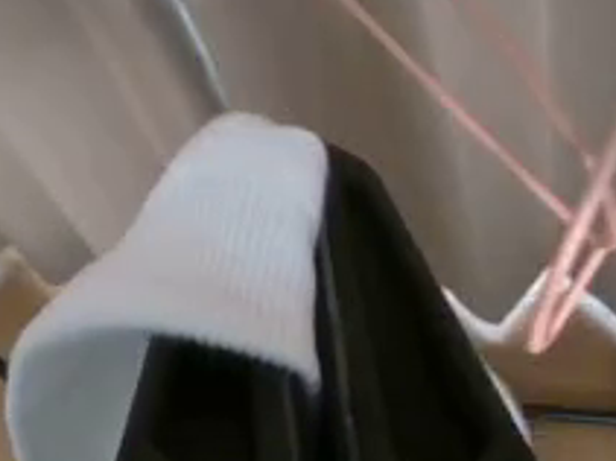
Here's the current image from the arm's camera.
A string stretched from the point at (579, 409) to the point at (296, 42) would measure 68.8 centimeters.
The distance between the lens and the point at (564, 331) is 132.2 centimeters.
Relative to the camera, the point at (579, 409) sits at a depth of 125.8 centimeters.
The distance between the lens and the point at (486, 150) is 95.2 centimeters.
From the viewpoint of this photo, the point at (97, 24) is 79.4 centimeters away.
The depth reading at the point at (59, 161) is 103.9 centimeters.
